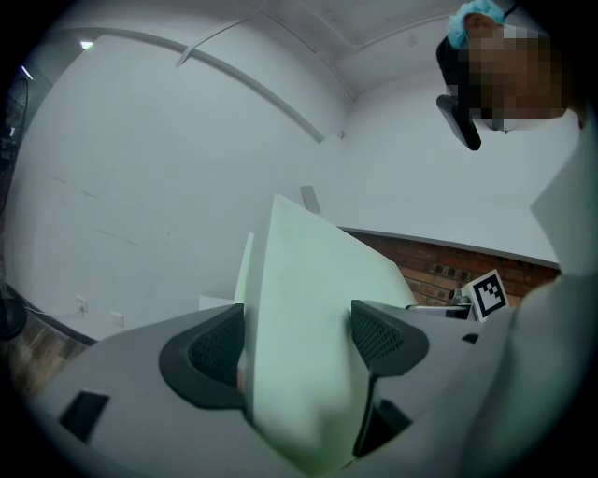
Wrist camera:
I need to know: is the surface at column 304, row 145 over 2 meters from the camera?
No

